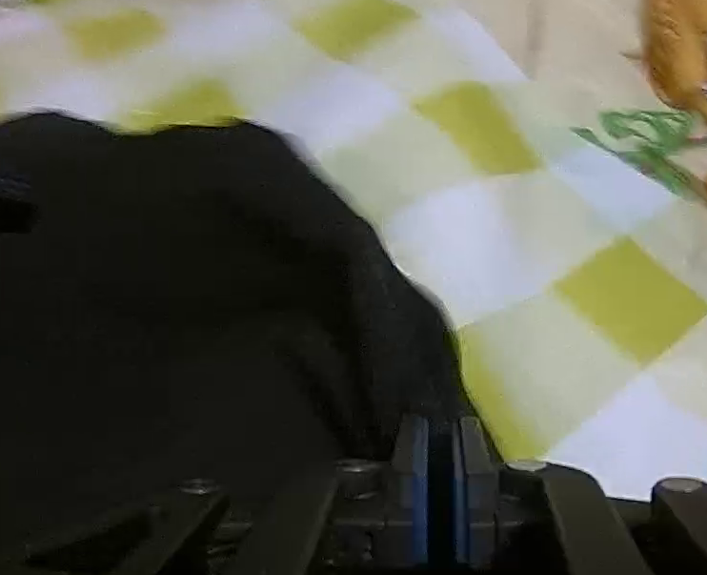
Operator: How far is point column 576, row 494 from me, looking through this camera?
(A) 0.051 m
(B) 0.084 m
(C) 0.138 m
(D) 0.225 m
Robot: B
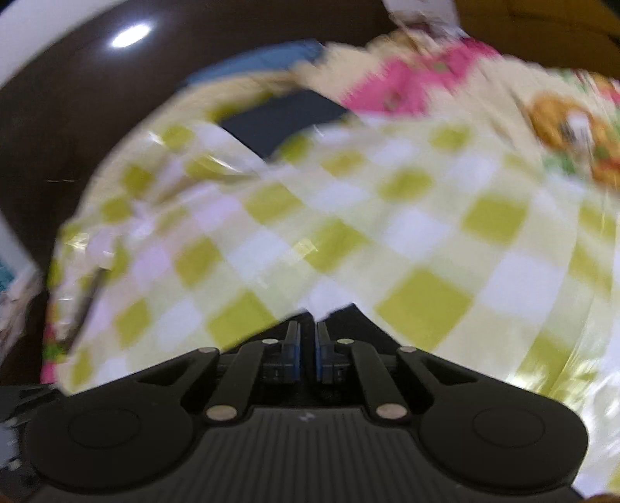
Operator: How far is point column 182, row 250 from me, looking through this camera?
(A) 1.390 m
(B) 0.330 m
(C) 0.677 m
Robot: B
